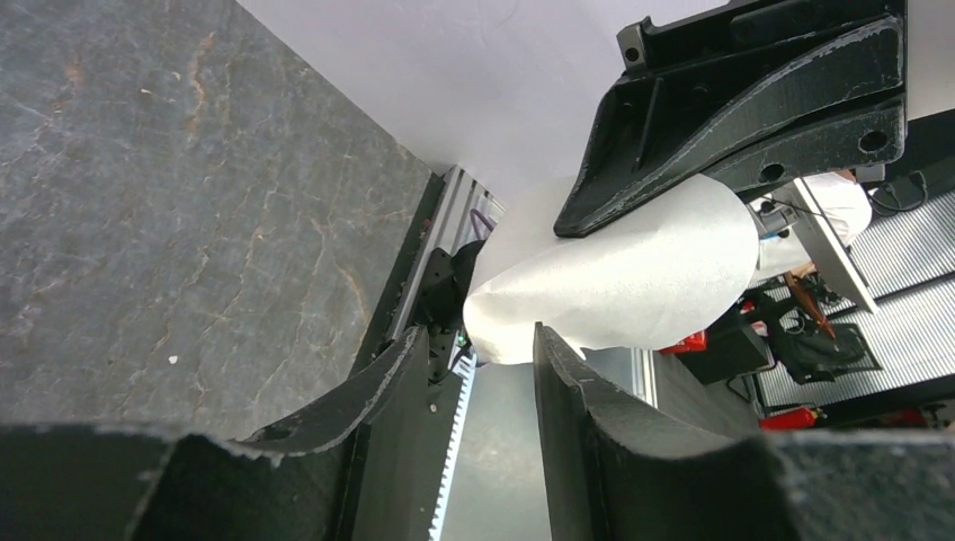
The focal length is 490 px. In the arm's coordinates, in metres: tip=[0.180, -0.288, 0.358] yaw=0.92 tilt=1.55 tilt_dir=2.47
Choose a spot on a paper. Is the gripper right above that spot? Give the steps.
Paper: pixel (631, 286)
Where the gripper would land: (167, 516)
Offset right in the picture ≈ 0.042 m
Offset up in the picture ≈ 0.021 m
Picture right, in the arm's axes = (cos(yaw), sin(yaw)) = (cos(0.92), sin(0.92)) = (0.606, 0.796)
Picture up, in the arm's axes = (-sin(yaw), cos(yaw)) = (-0.796, 0.606)
Move = offset right × picture right + offset up × picture up = 0.042 × (0.606, 0.796) + 0.021 × (-0.796, 0.606) = (0.009, 0.046) m
New position = tip + move = (0.180, -0.288) + (0.009, 0.046) = (0.189, -0.242) m
Length of the move = √(0.009² + 0.046²) = 0.047 m
Lined up (within 0.02 m)? 0.047 ≥ 0.02, so no
